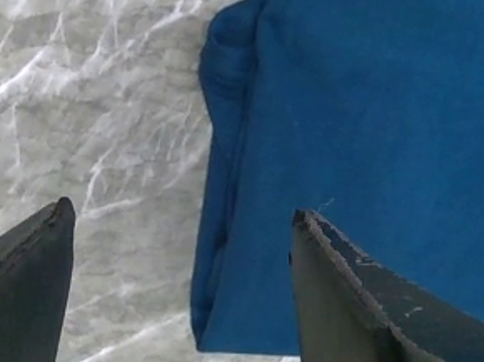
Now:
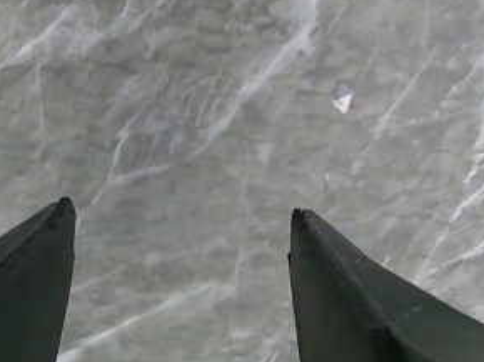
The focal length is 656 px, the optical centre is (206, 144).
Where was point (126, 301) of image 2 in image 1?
[101, 331]
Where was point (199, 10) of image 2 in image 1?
[167, 51]
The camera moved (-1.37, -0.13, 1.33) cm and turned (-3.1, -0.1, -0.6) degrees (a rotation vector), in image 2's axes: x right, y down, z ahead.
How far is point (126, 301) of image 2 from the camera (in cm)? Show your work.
In image 1: (101, 331)
Lens distortion: small
Corrected for the turn = (101, 331) rotated by (3.1, 0.1, 0.6) degrees = (102, 292)
Parallax in x = 102 - 126 = -24 px
Pixels from centre = 102 - 206 = -104 px
Depth = (focal length * move right - pixels from centre * move ahead) / parallax = (656 * (-1.37) - (-104) * 1.33) / (-24) = (-898.72 - (-138.32)) / (-24) = -760.4 / (-24) = 31.7 cm
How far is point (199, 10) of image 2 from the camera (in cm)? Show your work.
In image 1: (167, 51)
Lens distortion: small
Corrected for the turn = (167, 51) rotated by (3.1, 0.1, 0.6) degrees = (169, 14)
Parallax in x = 169 - 199 = -30 px
Pixels from centre = 169 - 206 = -37 px
Depth = (focal length * move right - pixels from centre * move ahead) / parallax = (656 * (-1.37) - (-37) * 1.33) / (-30) = (-898.72 - (-49.21)) / (-30) = -849.51 / (-30) = 28.3 cm
